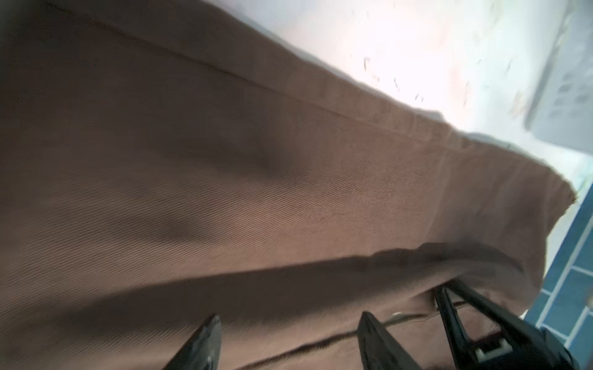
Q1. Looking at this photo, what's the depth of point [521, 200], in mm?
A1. 241

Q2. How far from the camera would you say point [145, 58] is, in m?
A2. 0.089

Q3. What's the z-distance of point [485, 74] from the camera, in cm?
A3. 17.3

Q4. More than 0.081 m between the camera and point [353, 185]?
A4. yes

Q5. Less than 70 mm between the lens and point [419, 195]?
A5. no

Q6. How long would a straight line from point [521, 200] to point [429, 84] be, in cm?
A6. 20.5

